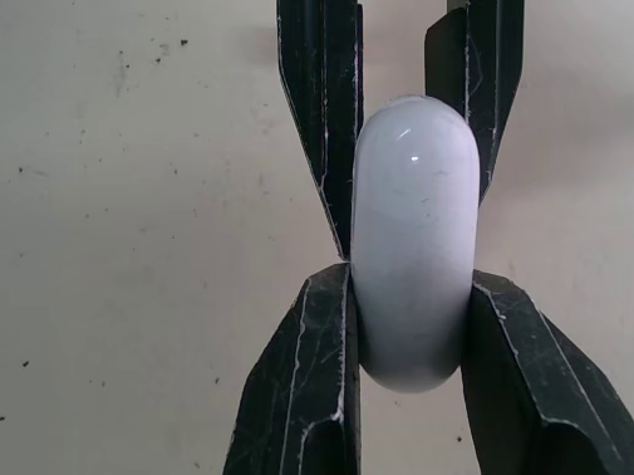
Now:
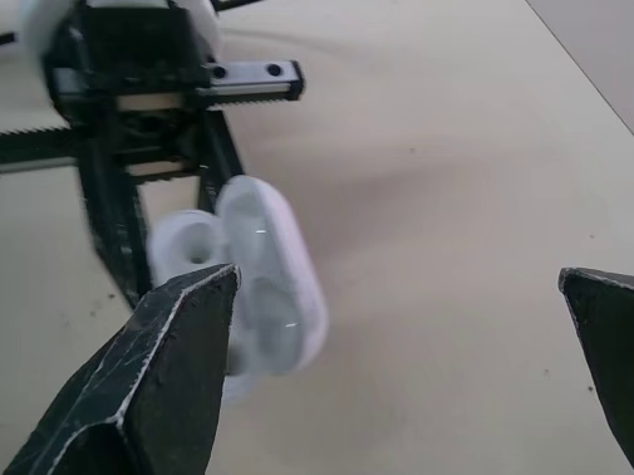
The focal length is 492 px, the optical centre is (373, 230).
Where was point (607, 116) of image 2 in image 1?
out of view
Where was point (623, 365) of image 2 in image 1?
on the gripper
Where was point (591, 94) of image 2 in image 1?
out of view
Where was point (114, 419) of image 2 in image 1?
on the gripper
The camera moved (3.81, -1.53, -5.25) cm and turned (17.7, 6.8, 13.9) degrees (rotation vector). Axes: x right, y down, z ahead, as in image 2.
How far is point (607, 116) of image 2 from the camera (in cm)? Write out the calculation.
Match in image 1: out of view, so can't triangulate
Depth ≈ 30.8 cm
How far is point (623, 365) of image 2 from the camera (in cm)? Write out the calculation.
Match in image 1: it moves with the camera, so can't triangulate
Depth ≈ 8.2 cm
